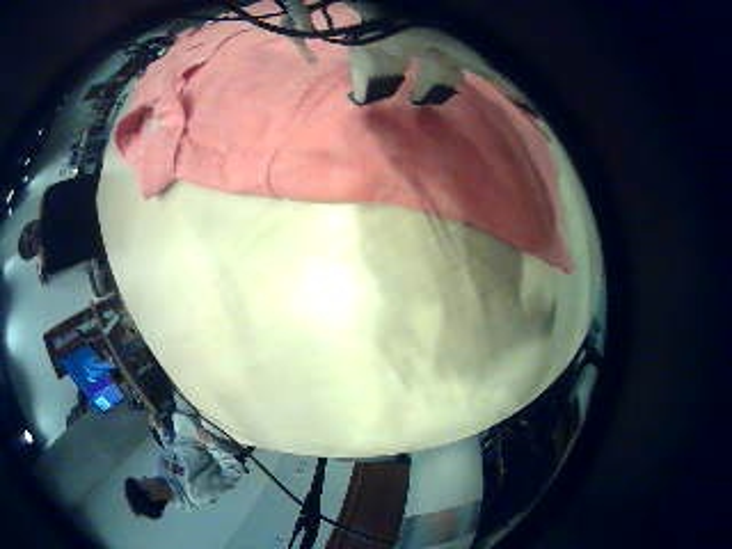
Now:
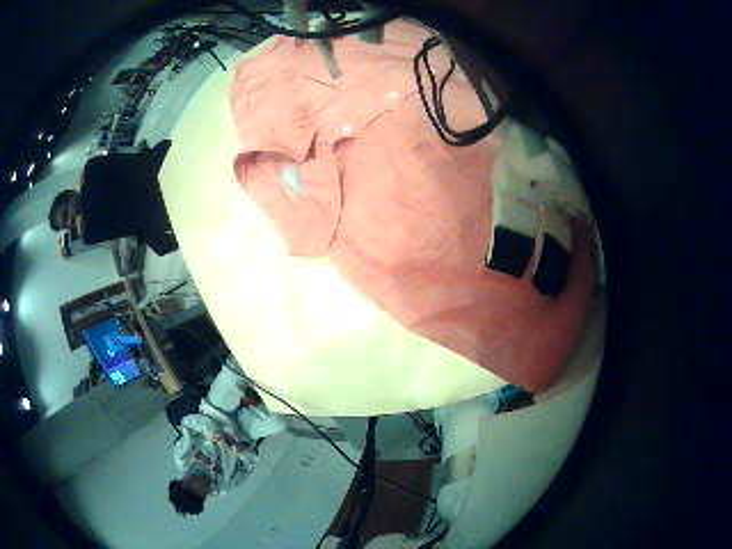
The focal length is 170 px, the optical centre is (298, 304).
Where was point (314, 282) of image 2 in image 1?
[195, 310]
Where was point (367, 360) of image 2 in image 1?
[284, 407]
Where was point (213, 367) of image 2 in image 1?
hidden
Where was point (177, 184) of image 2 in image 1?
[103, 207]
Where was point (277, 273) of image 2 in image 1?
[166, 300]
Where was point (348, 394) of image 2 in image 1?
[282, 437]
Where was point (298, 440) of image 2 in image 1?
hidden
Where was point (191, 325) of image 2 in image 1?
hidden
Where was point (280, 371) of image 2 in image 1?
[211, 406]
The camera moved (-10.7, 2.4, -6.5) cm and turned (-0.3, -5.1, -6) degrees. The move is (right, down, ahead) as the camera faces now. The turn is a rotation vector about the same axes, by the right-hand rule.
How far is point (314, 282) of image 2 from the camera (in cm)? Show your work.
Match in image 1: (195, 310)
Lens distortion: too large to triangulate
Depth by eye ≈ 22.4 cm
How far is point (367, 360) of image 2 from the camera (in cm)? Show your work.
Match in image 1: (284, 407)
Lens distortion: too large to triangulate
Depth by eye ≈ 22.4 cm
